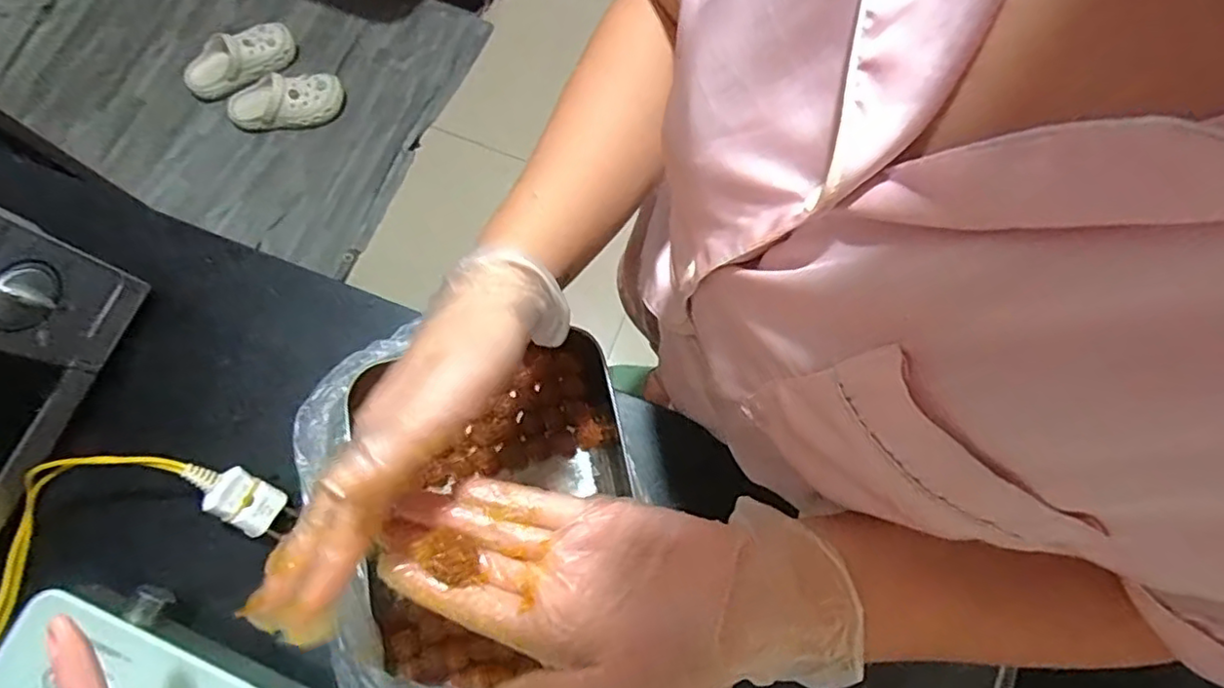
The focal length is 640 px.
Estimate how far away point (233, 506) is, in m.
0.452
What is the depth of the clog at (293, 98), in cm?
142.1
